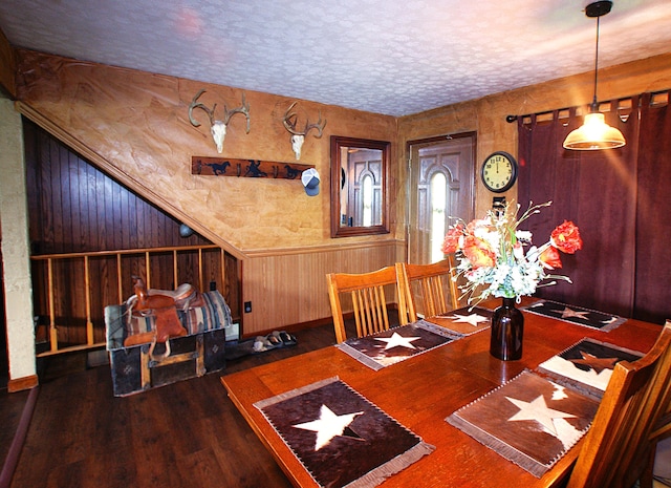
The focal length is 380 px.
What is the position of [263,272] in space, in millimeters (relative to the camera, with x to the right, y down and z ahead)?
(-720, 284, 3832)

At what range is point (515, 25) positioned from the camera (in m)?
2.18

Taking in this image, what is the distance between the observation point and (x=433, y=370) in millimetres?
1453

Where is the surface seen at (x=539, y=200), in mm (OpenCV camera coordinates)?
(1720, -363, 3223)

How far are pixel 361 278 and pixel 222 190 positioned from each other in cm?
206

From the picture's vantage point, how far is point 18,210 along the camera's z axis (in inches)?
104

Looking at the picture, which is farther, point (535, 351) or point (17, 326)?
point (17, 326)

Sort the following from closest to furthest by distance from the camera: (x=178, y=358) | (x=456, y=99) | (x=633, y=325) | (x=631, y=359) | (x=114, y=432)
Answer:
(x=631, y=359)
(x=633, y=325)
(x=114, y=432)
(x=178, y=358)
(x=456, y=99)

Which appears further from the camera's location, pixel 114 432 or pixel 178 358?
pixel 178 358

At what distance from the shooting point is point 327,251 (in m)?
4.24

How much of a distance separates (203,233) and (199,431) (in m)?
1.71

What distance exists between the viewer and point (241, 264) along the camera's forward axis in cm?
372

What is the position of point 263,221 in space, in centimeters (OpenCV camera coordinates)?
(-71, -22, 379)

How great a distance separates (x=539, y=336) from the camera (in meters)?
1.81

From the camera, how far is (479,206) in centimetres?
375

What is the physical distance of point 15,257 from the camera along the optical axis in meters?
2.66

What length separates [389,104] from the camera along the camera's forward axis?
13.2 feet

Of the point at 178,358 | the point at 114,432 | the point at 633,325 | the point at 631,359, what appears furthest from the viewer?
the point at 178,358

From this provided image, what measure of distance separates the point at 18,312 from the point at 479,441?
3.12 m

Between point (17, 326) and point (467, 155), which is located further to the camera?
point (467, 155)

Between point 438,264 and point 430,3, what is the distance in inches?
55.9

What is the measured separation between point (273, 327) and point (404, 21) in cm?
295

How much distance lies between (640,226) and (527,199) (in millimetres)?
822
